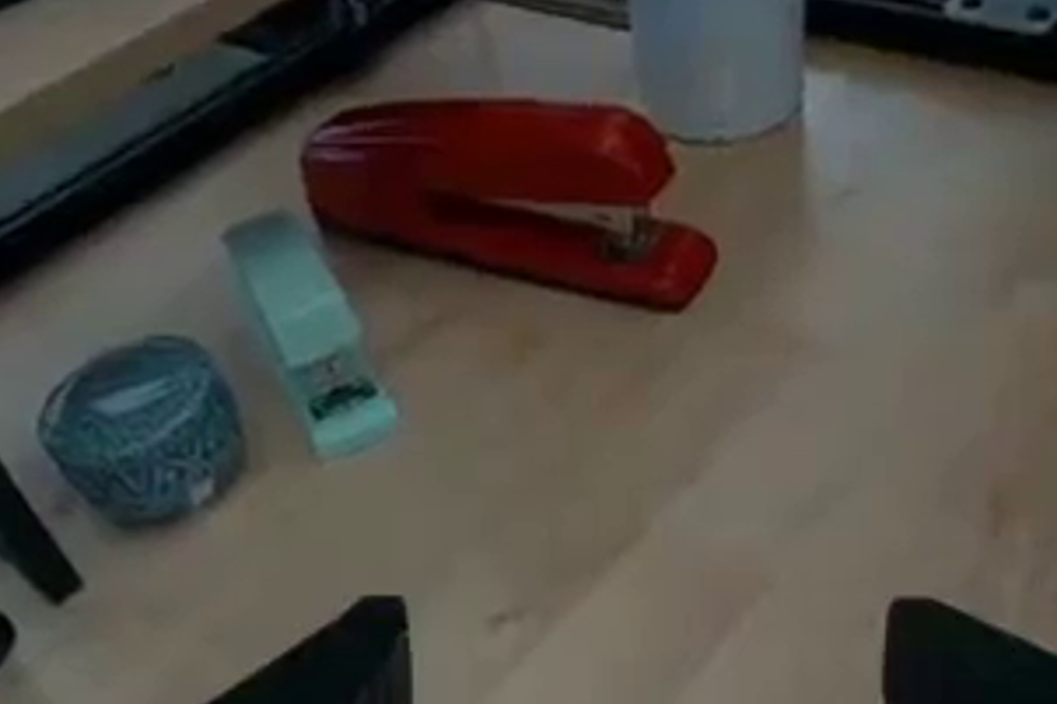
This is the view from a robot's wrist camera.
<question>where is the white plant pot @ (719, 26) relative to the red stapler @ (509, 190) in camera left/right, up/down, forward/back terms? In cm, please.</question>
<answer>8.5 to the right / 7.5 up / 3.2 forward</answer>
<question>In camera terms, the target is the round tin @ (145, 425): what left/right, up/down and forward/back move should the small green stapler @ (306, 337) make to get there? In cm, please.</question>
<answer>5.0 to the left / 2.9 down / 0.9 back</answer>
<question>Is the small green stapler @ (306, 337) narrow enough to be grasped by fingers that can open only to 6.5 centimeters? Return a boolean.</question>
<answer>true</answer>
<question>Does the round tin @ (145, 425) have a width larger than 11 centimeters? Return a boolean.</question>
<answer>false</answer>
